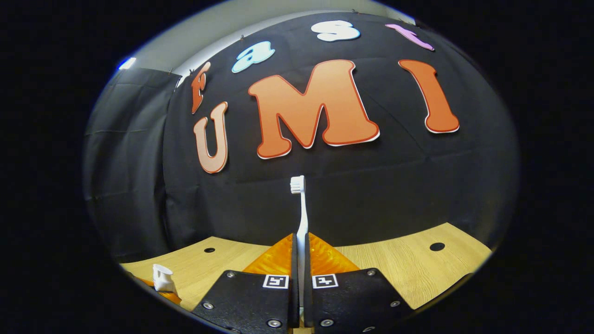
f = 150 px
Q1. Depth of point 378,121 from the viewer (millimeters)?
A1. Roughly 336mm

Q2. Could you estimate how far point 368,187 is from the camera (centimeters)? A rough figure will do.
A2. Roughly 39cm

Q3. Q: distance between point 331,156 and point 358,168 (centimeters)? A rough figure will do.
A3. Roughly 8cm

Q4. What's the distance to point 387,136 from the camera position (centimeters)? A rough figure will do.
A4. Roughly 34cm

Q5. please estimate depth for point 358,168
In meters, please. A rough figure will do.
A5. Roughly 0.39m

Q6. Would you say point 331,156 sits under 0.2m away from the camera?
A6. No

